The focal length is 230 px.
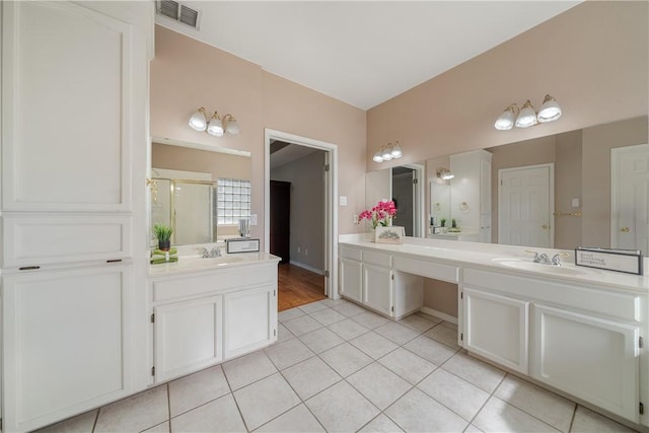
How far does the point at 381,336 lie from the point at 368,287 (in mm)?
615

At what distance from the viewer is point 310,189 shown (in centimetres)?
495

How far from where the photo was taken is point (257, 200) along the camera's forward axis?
251cm

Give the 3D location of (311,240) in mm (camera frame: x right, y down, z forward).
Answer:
(-277, 533, 4953)

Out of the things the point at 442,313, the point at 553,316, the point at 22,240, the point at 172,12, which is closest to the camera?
the point at 22,240

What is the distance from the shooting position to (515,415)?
136 centimetres

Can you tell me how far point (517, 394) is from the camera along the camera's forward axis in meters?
1.51

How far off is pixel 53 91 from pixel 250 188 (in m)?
1.46

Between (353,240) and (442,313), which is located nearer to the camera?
(442,313)

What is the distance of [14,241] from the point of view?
1141 mm

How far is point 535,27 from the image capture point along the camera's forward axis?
1.93 m

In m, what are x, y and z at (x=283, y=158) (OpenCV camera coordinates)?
(-0.95, -1.34, 5.25)

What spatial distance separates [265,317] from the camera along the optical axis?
198 cm

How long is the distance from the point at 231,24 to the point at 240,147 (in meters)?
1.03

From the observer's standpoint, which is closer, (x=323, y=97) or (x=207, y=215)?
(x=207, y=215)

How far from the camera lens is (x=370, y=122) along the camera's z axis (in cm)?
349

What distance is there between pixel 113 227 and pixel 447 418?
7.48 ft

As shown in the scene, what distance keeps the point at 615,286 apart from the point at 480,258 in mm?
813

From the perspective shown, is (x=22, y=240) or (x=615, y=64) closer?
(x=22, y=240)

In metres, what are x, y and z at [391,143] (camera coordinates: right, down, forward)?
(0.93, -1.01, 3.12)

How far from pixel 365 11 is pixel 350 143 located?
168cm

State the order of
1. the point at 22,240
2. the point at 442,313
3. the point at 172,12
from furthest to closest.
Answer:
the point at 442,313
the point at 172,12
the point at 22,240

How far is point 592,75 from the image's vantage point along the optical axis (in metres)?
1.70
